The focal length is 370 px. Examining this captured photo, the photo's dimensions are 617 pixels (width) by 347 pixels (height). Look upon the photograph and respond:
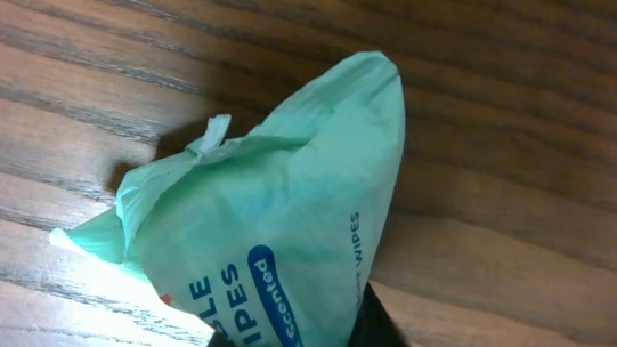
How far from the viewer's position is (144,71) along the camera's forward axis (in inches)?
3.19

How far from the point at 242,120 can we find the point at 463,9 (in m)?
0.057

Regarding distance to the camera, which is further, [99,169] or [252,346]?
[99,169]

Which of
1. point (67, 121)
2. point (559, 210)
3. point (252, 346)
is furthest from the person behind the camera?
point (559, 210)

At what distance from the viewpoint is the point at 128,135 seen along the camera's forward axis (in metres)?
0.085

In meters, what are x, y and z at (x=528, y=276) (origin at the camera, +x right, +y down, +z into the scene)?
(0.065, 0.031, 0.112)

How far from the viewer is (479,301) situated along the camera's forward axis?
11.2cm

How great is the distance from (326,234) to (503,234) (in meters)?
0.065

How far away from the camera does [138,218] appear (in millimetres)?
70

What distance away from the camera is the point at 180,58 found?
0.267ft

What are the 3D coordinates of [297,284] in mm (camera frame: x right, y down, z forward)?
(-2, 20, 65)

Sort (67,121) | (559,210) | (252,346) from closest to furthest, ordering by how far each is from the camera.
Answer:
(252,346) → (67,121) → (559,210)

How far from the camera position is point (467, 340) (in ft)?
0.381

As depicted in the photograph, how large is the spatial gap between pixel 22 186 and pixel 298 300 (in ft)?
0.237

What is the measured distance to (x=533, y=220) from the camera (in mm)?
106

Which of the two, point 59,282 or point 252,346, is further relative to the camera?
point 59,282

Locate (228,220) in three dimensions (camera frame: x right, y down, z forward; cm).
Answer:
(-1.4, 0.8, 6.6)

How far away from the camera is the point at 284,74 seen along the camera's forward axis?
8.6 cm

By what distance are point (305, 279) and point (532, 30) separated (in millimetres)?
79

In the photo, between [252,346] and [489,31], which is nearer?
[252,346]

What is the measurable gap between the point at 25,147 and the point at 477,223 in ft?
0.380

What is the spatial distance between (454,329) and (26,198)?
123 mm

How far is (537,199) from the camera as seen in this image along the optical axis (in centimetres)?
10.4
